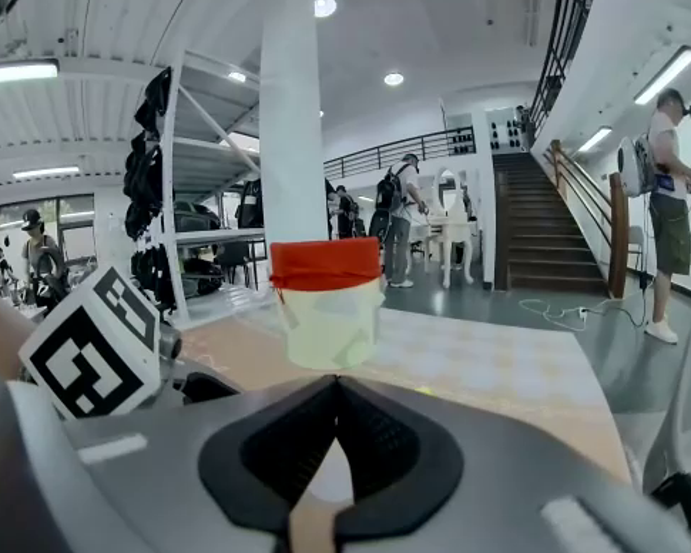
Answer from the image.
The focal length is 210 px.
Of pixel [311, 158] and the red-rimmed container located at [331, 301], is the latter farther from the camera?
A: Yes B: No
B
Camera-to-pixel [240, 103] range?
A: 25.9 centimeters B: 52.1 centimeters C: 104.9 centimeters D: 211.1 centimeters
C
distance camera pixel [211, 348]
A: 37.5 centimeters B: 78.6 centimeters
A
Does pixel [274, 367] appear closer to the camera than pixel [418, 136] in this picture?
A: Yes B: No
A
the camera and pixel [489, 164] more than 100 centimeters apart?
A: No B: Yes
B
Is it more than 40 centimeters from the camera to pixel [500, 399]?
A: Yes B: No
B
